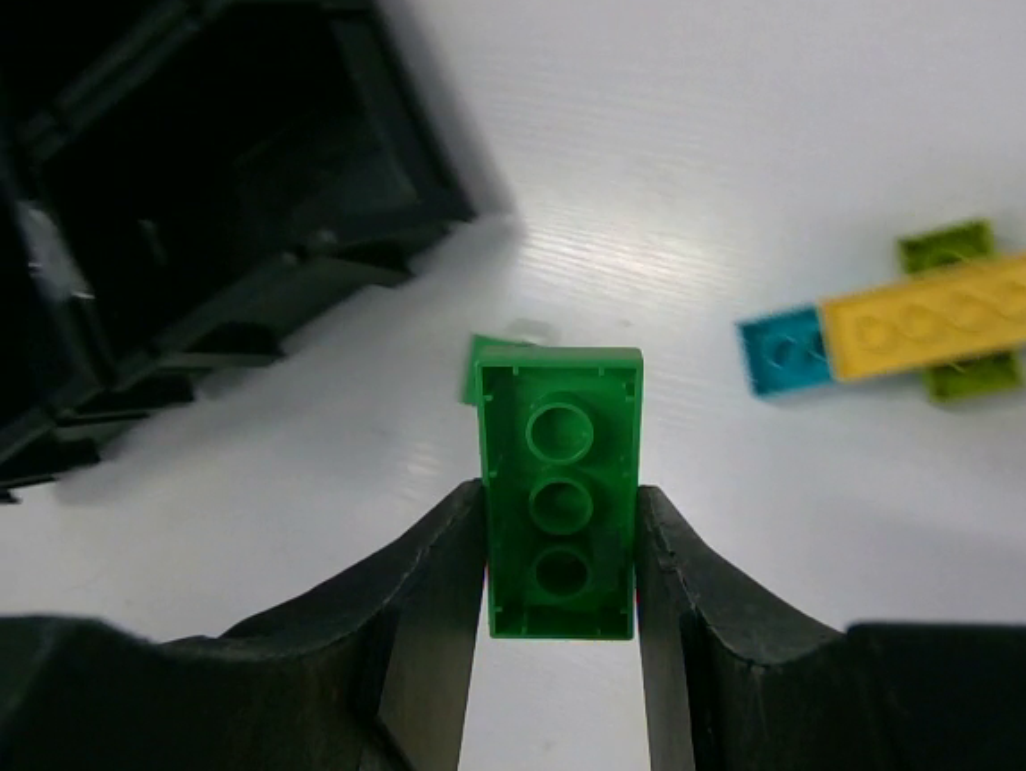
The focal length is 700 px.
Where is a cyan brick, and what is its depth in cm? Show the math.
Position in the image: (785, 351)
Edges: (775, 313), (794, 393)
Span in the image = √((794 − 775)² + (393 − 313)²) = 82 px
Physical span ≈ 3.3 cm
Depth = focal length × physical span ÷ span in the image = 700 × 3.3 ÷ 82 = 28.2 cm
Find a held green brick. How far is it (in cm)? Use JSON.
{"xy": [563, 453], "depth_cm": 13.9}
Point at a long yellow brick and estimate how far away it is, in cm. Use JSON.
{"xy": [975, 310], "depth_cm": 24.7}
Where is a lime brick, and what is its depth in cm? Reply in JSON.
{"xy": [957, 251], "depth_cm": 25.6}
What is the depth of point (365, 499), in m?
0.370
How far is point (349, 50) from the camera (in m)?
0.305
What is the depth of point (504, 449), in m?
0.141
